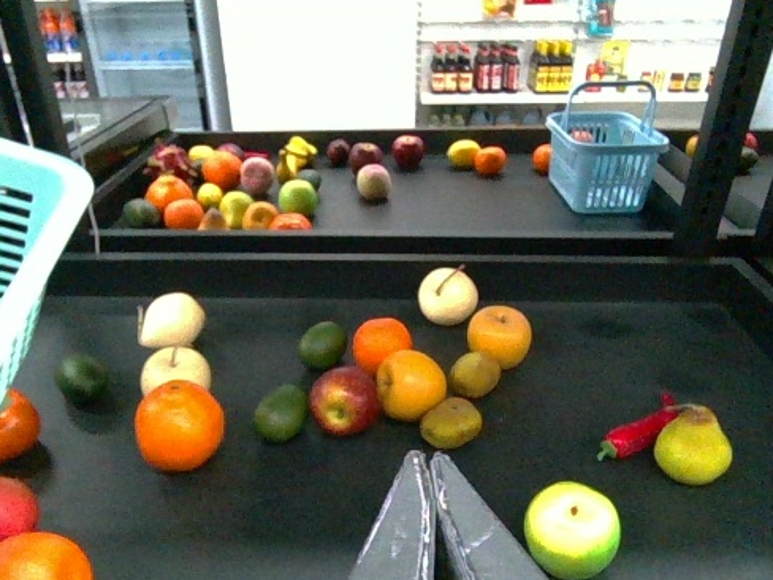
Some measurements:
### To push the green apple at (572, 522) toward the red apple at (344, 403), which side of the green apple at (572, 522) does my hand go on, right or left, from the camera's view?
right

### Which way should a wrist camera swing, right or left, to re-center its view from the red chilli at (632, 438) to the red apple at (344, 403)?
left

### Which side of the image has the pear at (693, 450) in it, left or right?
right

### If a spotlight crossed the photo starting at the right edge, would it light the green apple at (572, 522) before or after lighting the centre?
before

